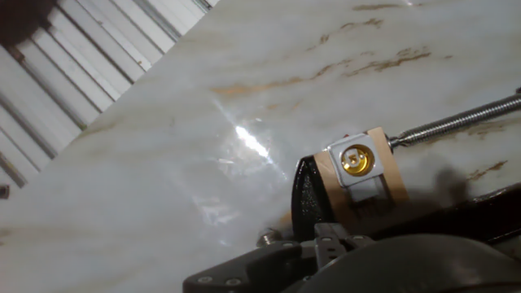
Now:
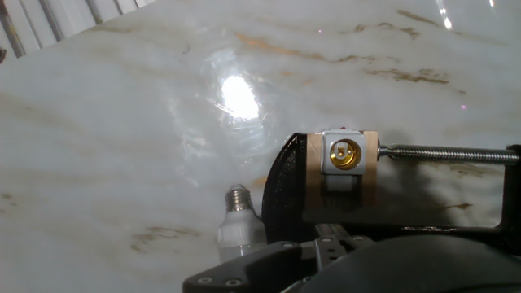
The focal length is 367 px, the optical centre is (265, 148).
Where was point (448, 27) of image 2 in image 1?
[409, 2]
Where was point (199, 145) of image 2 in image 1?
[216, 205]
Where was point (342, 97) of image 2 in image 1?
[333, 107]
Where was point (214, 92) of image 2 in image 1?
[212, 150]
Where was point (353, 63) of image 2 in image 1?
[331, 71]
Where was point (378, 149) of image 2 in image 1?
[389, 142]
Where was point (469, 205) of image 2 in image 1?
[503, 163]
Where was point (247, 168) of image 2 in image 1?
[270, 209]
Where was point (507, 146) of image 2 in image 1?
[516, 89]
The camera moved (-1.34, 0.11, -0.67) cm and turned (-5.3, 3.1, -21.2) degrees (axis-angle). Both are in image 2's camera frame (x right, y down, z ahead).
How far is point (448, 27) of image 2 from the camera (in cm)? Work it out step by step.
In image 1: (409, 2)
Lens distortion: small
Corrected for the turn = (409, 2) rotated by (5.3, -3.1, 21.2) degrees = (441, 26)
Disparity in x = 441 − 448 = -7 px, too small to triangulate
Estimated depth ≈ 38.9 cm
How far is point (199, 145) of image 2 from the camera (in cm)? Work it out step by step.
In image 1: (216, 205)
Lens distortion: small
Corrected for the turn = (216, 205) rotated by (5.3, -3.1, 21.2) degrees = (185, 147)
Disparity in x = 185 − 199 = -14 px
Pixels from centre = 185 − 265 = -80 px
Depth = (focal length × move right − pixels from centre × move ahead) ÷ disparity = (367 × (-1.34) − (-80) × (-0.67)) ÷ (-14) = (-491.78 − 53.6) ÷ (-14) = -545.38 ÷ (-14) = 39.0 cm
